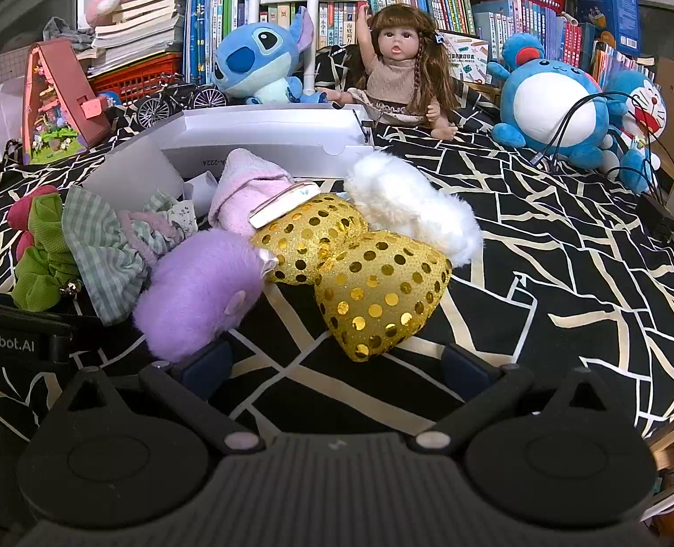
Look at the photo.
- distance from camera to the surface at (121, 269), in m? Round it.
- The surface at (121, 269) sits about 0.15 m away.
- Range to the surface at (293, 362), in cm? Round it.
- The surface at (293, 362) sits about 15 cm away.
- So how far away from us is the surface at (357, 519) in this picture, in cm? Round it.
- The depth is 4 cm.
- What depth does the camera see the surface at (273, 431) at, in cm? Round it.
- Its depth is about 12 cm.
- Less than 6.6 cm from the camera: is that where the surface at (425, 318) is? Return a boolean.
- false
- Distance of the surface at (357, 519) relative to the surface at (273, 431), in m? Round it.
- Somewhere around 0.09 m.
